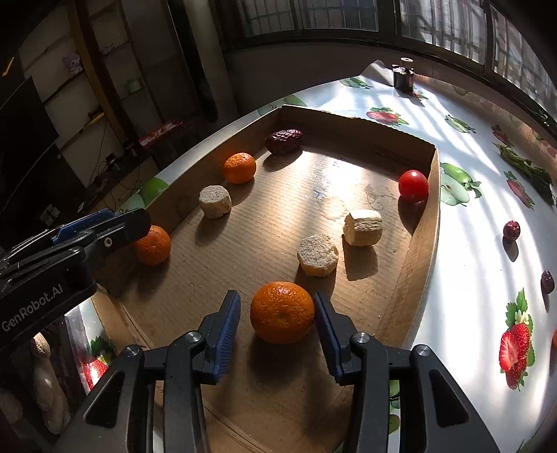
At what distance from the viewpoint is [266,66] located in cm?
124.0

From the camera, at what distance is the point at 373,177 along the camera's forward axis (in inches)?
7.45

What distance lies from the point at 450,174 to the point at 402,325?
8.45 inches

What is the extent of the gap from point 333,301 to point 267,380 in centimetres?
6.5

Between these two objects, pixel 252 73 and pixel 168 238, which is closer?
pixel 168 238

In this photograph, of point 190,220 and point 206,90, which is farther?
point 206,90

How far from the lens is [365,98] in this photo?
0.338m

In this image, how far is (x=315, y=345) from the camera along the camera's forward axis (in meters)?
0.117

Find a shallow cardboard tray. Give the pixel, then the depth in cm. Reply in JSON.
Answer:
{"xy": [354, 130], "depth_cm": 20.9}

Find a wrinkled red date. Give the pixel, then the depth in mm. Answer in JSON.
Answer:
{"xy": [283, 141], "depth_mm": 213}

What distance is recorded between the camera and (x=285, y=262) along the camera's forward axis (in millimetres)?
151

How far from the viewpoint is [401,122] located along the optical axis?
0.262m

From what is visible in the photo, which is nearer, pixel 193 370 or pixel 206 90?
pixel 193 370

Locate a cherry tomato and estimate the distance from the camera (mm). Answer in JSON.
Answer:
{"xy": [413, 185], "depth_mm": 150}

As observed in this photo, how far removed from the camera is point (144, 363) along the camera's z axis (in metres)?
0.061

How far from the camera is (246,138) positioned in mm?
225

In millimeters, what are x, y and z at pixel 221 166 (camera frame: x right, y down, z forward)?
(-58, -78, 213)

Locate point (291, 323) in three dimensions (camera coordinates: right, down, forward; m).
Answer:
(0.008, 0.041, 0.102)

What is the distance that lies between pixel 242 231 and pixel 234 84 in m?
1.991

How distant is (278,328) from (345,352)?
4.0 centimetres
